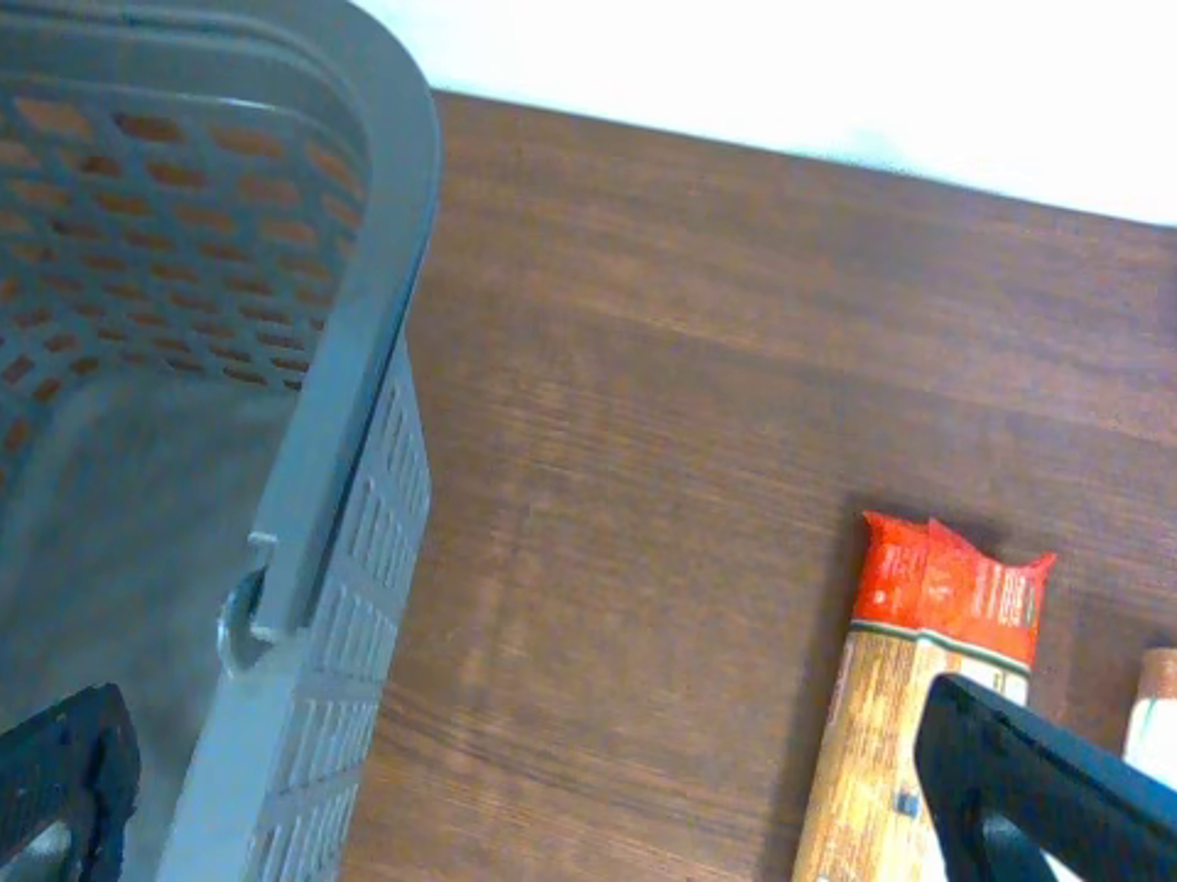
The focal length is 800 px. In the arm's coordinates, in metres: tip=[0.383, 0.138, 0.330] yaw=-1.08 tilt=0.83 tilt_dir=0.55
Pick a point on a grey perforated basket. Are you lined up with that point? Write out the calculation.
Grey perforated basket: at (91, 197)
Going straight down, the gripper lands at: (573, 749)
Gap right in the image ≈ -0.182 m
Gap up in the image ≈ 0.200 m
Image right, in the arm's axes = (cos(yaw), sin(yaw)) = (cos(-1.08), sin(-1.08)) = (0.471, -0.882)
Image up, in the arm's axes = (-sin(yaw), cos(yaw)) = (0.882, 0.471)
Move = gap right × image right + gap up × image up = -0.182 × (0.471, -0.882) + 0.200 × (0.882, 0.471) = (0.091, 0.255) m
New position = tip + move = (0.383, 0.138) + (0.091, 0.255) = (0.474, 0.393) m
Distance to move = √(0.091² + 0.255²) = 0.271 m
Lined up (within 0.02 m)? 0.271 ≥ 0.02, so no
